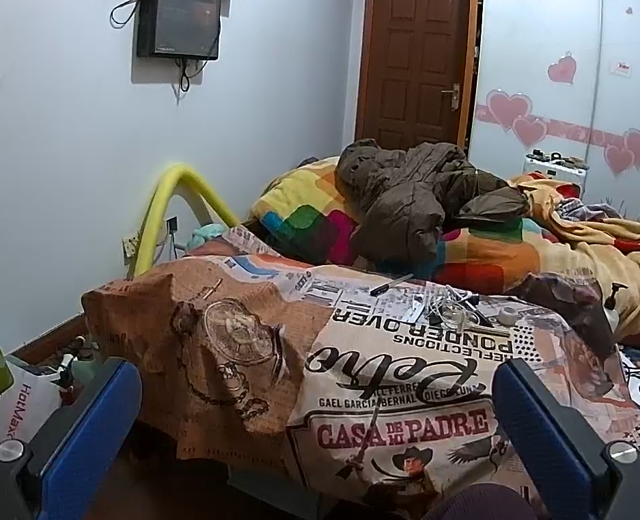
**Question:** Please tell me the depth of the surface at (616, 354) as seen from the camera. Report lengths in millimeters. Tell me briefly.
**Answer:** The depth of the surface at (616, 354) is 694 millimeters.

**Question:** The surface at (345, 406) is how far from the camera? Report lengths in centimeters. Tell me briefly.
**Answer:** From the lens, the surface at (345, 406) is about 60.1 centimeters away.

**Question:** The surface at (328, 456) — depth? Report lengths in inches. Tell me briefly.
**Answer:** Measured from the camera, the surface at (328, 456) is 22.4 inches away.

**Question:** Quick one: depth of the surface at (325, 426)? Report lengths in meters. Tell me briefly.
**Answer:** In camera coordinates, the surface at (325, 426) has a depth of 0.582 meters.

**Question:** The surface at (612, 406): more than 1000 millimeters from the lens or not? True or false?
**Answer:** false

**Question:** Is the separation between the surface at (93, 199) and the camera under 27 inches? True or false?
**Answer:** false

